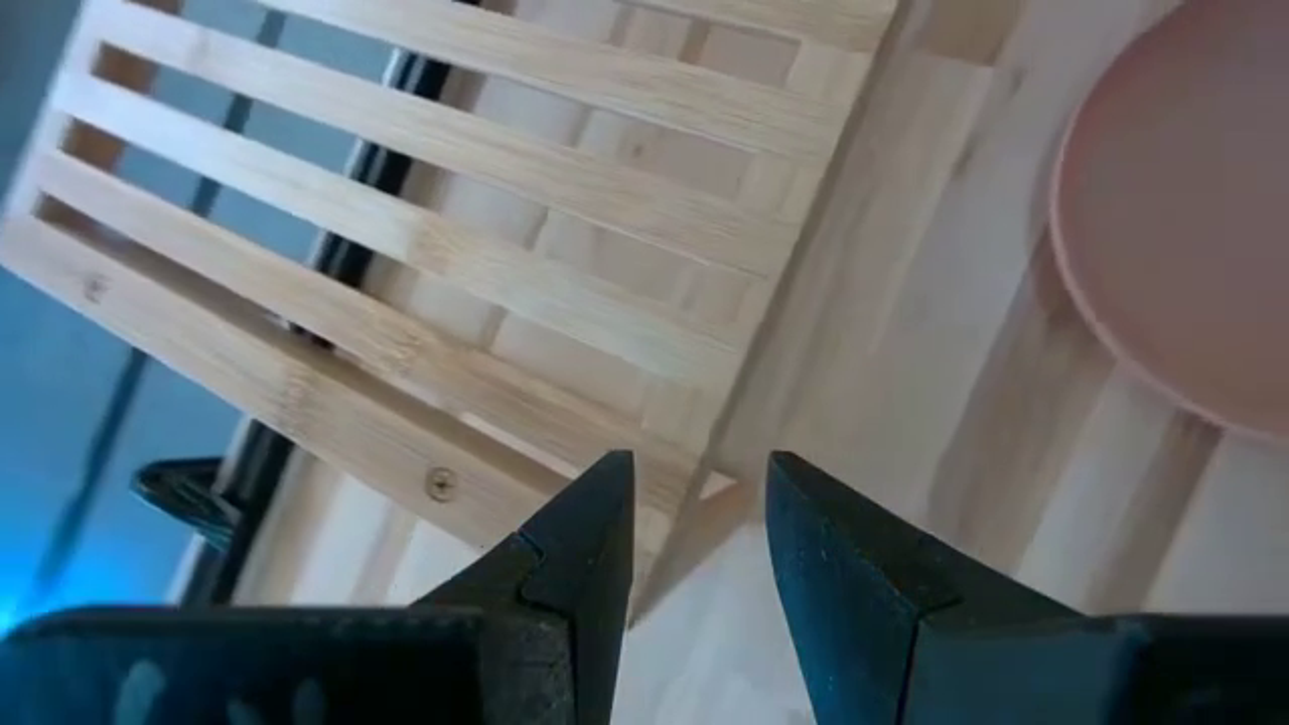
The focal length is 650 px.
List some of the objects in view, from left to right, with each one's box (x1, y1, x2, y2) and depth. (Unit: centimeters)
1. wooden slatted rack: [0, 0, 896, 574], 15.8 cm
2. pink plate: [1053, 0, 1289, 441], 26.3 cm

